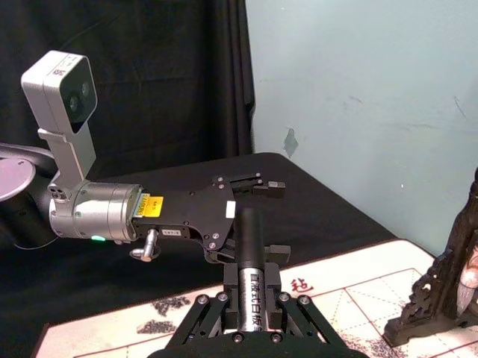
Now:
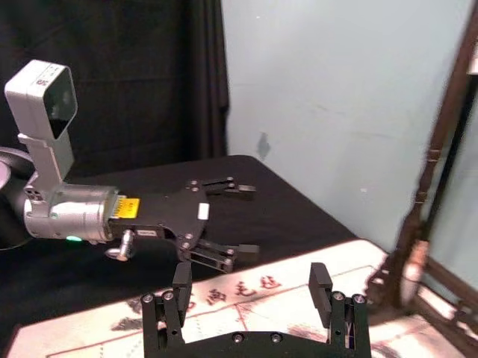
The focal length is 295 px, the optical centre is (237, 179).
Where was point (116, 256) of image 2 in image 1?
[140, 256]
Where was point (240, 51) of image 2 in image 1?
[265, 45]
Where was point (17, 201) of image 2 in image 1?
[42, 200]
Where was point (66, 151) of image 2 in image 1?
[87, 146]
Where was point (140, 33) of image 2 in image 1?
[164, 33]
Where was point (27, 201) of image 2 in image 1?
[51, 199]
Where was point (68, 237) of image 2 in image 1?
[92, 237]
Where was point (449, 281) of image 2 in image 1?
out of view
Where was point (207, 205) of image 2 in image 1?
[234, 203]
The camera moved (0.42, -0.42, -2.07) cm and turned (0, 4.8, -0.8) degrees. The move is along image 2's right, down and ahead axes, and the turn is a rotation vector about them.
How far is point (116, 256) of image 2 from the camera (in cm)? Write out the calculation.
Same point in image 1: (140, 256)
Lens distortion: small
With the camera's turn undone = (140, 256) rotated by (0, -4.8, 0.8) degrees = (111, 257)
Shift in x = 111 − 116 = -5 px, too small to triangulate
Estimated depth ≈ 27.9 cm
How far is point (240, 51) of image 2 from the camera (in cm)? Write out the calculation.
Same point in image 1: (265, 45)
Lens distortion: small
With the camera's turn undone = (265, 45) rotated by (0, -4.8, 0.8) degrees = (242, 46)
Shift in y = 46 − 51 = -5 px, too small to triangulate
Estimated depth ≈ 80.5 cm
